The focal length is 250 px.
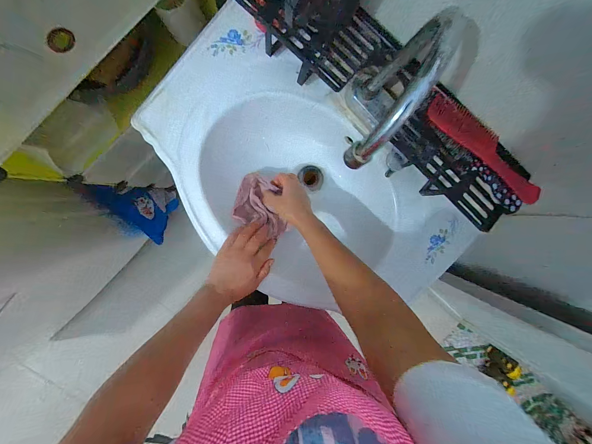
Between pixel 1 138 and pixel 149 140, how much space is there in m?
0.190

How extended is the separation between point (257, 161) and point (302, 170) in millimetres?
116

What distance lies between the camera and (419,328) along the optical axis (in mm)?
303

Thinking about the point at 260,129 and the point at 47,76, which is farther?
the point at 260,129

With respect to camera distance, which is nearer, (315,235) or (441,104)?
(441,104)

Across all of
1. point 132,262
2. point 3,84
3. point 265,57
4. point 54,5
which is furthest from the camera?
point 132,262

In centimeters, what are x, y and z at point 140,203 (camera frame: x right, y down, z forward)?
(-57.3, -6.7, 93.0)

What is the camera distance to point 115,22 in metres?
0.335

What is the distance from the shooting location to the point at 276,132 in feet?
1.617

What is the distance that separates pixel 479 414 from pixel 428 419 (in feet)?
0.124

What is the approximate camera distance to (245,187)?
0.507 metres

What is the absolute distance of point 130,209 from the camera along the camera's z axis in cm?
92.6

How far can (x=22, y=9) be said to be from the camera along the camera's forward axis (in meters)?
0.260

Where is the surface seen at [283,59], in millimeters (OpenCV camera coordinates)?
(-20, -270, 418)

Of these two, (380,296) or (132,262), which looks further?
(132,262)

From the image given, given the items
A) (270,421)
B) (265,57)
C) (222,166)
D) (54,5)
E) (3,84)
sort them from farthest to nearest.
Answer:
(222,166) → (265,57) → (3,84) → (54,5) → (270,421)

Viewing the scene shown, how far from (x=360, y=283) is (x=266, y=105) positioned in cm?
34.8

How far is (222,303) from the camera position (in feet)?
1.329

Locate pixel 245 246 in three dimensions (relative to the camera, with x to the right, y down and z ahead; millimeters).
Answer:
(-86, 42, 430)

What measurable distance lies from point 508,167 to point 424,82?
275mm

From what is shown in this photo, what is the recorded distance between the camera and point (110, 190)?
868 mm

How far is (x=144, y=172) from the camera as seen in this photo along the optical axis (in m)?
0.922

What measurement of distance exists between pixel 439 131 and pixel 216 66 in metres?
0.365
